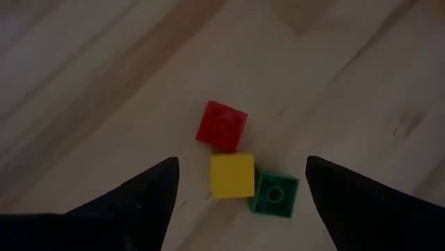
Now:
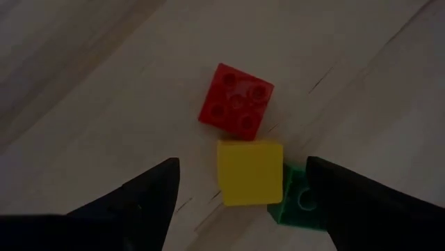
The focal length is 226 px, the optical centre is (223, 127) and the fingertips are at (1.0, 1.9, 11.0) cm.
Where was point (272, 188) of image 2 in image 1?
[247, 186]
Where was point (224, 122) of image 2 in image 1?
[213, 140]
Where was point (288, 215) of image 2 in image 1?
[260, 205]
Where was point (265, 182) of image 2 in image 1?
[242, 181]
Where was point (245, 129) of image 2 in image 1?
[228, 144]
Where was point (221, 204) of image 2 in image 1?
[214, 200]
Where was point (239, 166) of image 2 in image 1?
[224, 169]
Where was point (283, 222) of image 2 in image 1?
[257, 211]
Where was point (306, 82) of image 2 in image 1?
[272, 111]
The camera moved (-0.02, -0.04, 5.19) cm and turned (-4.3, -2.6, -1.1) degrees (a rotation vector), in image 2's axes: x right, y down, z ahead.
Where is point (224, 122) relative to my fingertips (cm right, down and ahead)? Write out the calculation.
In image 1: (213, 140)
Lens distortion: small
Without the rotation = (213, 140) rotated by (4.3, 2.6, 1.1) degrees = (223, 123)
Disparity in x = 223 − 224 = -1 px, too small to triangulate
Estimated depth ≈ 11.5 cm
Right of the camera = (x − centre x) × depth / focal length = (224 − 223) × 11.5 / 226 = 0.1 cm
Down from the camera = (y − centre y) × depth / focal length = (122 − 127) × 11.5 / 226 = -0.3 cm
Offset = (right, down, depth) − fingertips = (0.1, -0.3, 11.5) − (1.0, 1.9, 11.0) = (-0.9, -2.2, 0.5) cm
If I closed now, would that point be between the fingertips? no
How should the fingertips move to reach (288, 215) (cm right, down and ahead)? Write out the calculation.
In image 1: (260, 205)
Lens distortion: small
Without the rotation = (260, 205) rotated by (4.3, 2.6, 1.1) degrees = (268, 188)
Disparity in y = 188 − 215 = -27 px
Pixels from centre = 188 − 127 = 61 px
Depth = (focal length × move down − pixels from centre × move ahead) / disparity = (226 × (-0.04) − 61 × 5.19) / (-27) = (-9.04 − 316.59) / (-27) = -325.63 / (-27) = 12.1 cm
Right of the camera = (x − centre x) × depth / focal length = (288 − 223) × 12.1 / 226 = 3.5 cm
Down from the camera = (y − centre y) × depth / focal length = (215 − 127) × 12.1 / 226 = 4.7 cm
Offset = (right, down, depth) − fingertips = (3.5, 4.7, 12.1) − (1.0, 1.9, 11.0) = (2.5, 2.8, 1.1) cm
If I closed now, would that point be between the fingertips? no
